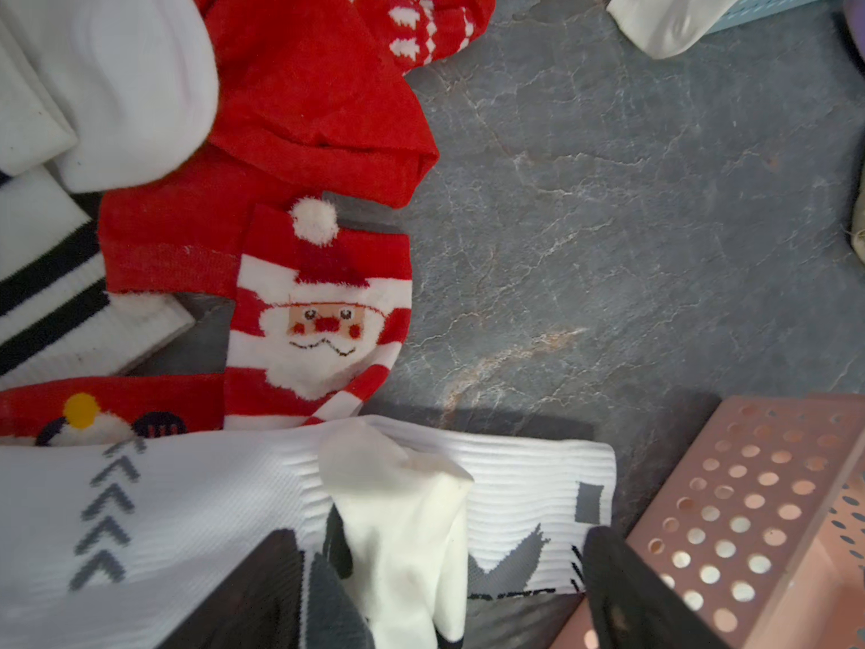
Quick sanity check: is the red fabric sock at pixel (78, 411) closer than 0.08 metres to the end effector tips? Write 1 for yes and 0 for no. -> 0
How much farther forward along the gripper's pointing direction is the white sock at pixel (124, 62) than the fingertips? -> 8.6 centimetres
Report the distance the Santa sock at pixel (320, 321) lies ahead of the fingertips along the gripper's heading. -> 9.2 centimetres
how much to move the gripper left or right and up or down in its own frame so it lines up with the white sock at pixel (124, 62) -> left by 10.0 centimetres, then up by 10.6 centimetres
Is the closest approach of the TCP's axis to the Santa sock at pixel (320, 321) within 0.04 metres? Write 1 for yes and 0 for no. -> 0
